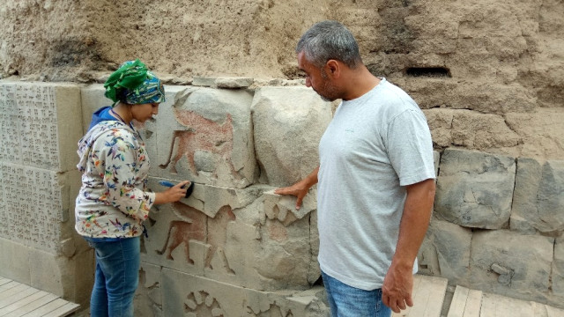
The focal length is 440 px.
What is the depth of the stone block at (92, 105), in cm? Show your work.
Edge pixels: (83, 87), (85, 132)
Real span ~ 32.5 cm
Span in the image = sqrt((85 - 83)**2 + (132 - 87)**2) = 45 px
Depth = focal length * real span / span in the image = 440 * 32.5 / 45 = 317.8 cm
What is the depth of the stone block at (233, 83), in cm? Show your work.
Edge pixels: (213, 83), (254, 82)
Real span ~ 23.7 cm
Span in the image = sqrt((254 - 213)**2 + (83 - 82)**2) = 41 px
Depth = focal length * real span / span in the image = 440 * 23.7 / 41 = 254.3 cm
